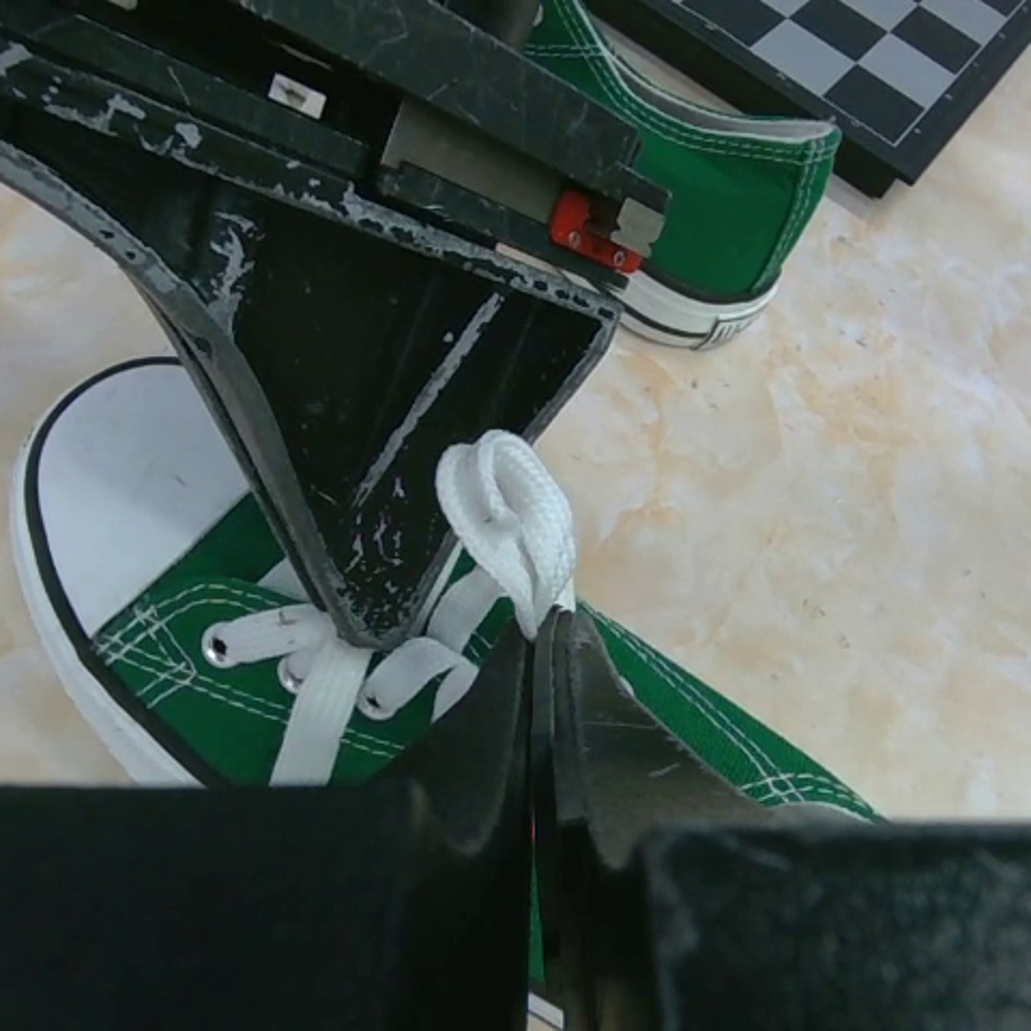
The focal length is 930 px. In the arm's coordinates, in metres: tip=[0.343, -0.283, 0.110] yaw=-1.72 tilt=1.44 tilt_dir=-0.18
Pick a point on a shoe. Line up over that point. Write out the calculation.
Shoe: pixel (739, 166)
Going straight down, the gripper lands at: (550, 636)
Error right in the image ≈ 0.061 m
Error up in the image ≈ 0.165 m
Image right, in the arm's axes = (cos(yaw), sin(yaw)) = (cos(-1.72), sin(-1.72)) = (-0.149, -0.989)
Image up, in the arm's axes = (-sin(yaw), cos(yaw)) = (0.989, -0.149)
Move = error right * image right + error up * image up = 0.061 * (-0.149, -0.989) + 0.165 * (0.989, -0.149) = (0.154, -0.085) m
Target = tip + move = (0.343, -0.283) + (0.154, -0.085) = (0.497, -0.368) m
Length of the move = sqrt(0.154^2 + (-0.085)^2) = 0.176 m
Lined up before moving (within 0.02 m)? 0.176 >= 0.02, so no
